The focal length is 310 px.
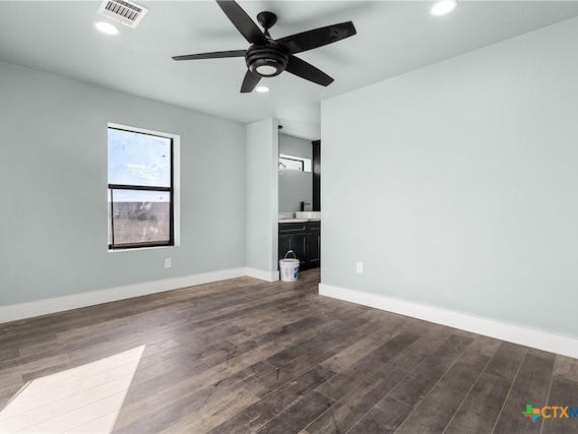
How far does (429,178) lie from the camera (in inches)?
120

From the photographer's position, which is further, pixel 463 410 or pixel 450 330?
pixel 450 330

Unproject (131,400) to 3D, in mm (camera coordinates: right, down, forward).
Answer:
(-902, 1053, 1741)

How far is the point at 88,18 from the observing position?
224 centimetres

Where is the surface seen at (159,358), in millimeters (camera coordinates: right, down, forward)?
(-953, 1042, 2248)

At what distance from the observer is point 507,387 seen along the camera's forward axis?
192 centimetres

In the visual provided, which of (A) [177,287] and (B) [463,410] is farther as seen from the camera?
(A) [177,287]

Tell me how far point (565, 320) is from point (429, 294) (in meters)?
0.99

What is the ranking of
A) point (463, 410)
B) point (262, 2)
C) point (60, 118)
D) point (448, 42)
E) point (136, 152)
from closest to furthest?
point (463, 410)
point (262, 2)
point (448, 42)
point (60, 118)
point (136, 152)

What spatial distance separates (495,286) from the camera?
2.65 m

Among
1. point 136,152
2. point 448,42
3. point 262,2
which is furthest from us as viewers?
point 136,152

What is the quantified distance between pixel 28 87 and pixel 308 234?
4.13 metres

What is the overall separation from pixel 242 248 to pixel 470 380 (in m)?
3.65

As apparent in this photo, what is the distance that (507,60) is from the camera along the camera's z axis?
257 cm

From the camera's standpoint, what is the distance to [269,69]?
87.4 inches

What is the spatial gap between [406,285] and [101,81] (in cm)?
398

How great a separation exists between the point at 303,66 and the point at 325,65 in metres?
0.78

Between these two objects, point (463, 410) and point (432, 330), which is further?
point (432, 330)

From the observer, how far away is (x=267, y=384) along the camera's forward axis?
1910 mm

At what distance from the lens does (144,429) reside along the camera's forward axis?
4.96 ft

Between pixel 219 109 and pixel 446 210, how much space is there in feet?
10.4

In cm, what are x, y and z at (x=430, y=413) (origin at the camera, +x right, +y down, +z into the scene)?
(76, 106, 167)

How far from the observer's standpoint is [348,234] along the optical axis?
3.69m
